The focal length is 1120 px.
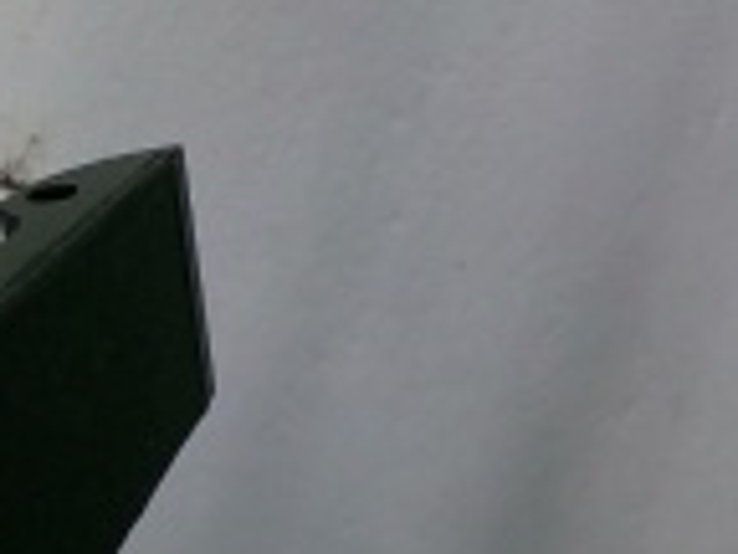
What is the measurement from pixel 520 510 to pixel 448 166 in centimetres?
7.2

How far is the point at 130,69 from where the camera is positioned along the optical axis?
0.24 metres

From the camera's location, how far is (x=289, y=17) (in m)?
0.23

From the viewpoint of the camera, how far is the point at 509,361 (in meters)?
0.23

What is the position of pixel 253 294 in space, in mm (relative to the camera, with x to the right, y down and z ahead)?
(-22, 3, 240)

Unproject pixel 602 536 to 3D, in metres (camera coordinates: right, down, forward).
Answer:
(0.048, 0.053, 0.231)

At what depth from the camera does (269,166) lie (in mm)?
237

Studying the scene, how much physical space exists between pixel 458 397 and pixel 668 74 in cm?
7.9

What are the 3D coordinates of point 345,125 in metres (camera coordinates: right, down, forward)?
(-0.004, -0.031, 0.233)

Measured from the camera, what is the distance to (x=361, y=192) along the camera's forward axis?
234 millimetres

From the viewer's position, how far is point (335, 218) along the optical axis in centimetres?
23.5

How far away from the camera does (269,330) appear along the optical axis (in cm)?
24.0

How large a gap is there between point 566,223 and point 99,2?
0.348 feet

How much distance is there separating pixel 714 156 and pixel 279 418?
105 mm

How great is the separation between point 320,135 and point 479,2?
4.3 centimetres

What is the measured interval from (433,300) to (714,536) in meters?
0.08

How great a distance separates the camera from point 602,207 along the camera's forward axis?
224mm

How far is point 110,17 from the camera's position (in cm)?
24.1
